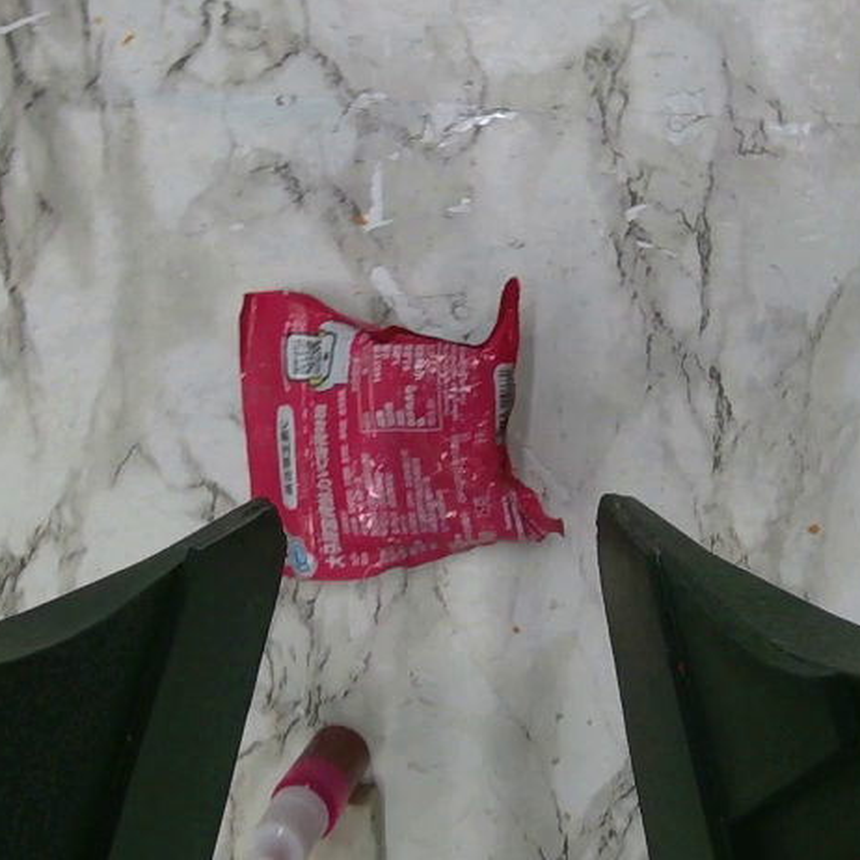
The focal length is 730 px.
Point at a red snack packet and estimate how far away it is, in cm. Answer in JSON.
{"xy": [384, 434], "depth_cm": 20.5}
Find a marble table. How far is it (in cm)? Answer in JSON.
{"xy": [765, 246], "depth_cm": 20.5}
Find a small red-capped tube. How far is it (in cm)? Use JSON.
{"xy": [309, 793], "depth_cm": 20.3}
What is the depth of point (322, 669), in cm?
23.7
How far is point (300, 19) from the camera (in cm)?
21.7
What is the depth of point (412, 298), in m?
0.221
